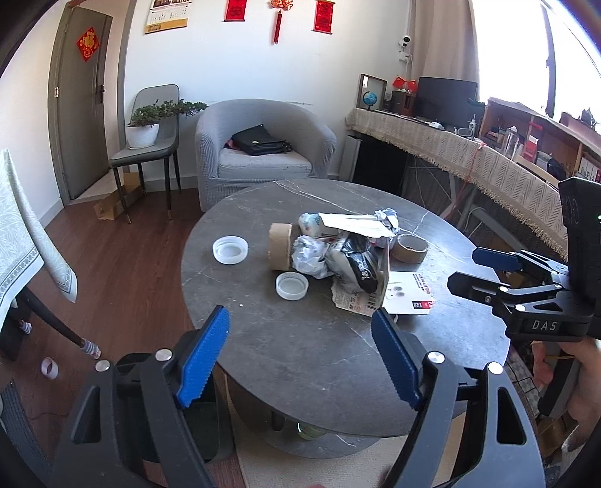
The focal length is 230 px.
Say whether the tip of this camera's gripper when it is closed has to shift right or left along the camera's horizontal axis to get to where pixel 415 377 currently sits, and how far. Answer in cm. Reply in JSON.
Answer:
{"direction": "right", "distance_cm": 4.1}

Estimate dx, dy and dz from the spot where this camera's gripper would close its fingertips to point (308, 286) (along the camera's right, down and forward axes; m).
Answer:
(0.011, 0.004, 0.104)

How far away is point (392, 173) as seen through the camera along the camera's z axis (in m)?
1.635

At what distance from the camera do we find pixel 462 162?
2.449 ft

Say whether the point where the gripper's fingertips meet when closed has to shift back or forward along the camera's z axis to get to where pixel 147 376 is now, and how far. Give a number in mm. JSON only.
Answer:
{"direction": "back", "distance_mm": 73}

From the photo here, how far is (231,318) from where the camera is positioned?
0.191m

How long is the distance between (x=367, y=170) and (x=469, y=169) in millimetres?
923

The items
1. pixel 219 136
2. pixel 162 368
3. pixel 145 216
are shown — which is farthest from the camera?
pixel 145 216

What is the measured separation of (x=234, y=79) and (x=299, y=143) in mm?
700

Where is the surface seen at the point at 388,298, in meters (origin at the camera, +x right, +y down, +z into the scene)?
(0.092, 0.051, 0.218)

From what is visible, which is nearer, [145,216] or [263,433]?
[263,433]

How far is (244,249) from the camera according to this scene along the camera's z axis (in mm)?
259

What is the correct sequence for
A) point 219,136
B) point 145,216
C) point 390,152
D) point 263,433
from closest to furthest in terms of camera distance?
point 263,433 < point 219,136 < point 145,216 < point 390,152

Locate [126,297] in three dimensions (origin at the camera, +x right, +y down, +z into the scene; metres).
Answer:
(-0.713, 0.202, 0.750)

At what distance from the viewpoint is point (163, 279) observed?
86.5cm

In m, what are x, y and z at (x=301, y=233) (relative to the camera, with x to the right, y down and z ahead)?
(0.004, -0.020, 0.313)

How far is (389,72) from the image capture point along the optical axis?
4.464 ft

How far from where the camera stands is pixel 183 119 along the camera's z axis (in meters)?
1.257

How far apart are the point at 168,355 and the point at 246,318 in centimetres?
12.5

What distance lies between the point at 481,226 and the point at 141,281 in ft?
5.492

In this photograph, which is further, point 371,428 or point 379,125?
point 379,125

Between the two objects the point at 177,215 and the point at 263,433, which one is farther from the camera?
the point at 177,215

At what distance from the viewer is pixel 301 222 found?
12.32 inches

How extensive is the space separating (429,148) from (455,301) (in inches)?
39.30

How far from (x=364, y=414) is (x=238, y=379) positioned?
3.80 inches

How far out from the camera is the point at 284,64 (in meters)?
1.225

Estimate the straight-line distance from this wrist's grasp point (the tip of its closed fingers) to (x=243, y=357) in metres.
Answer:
0.073
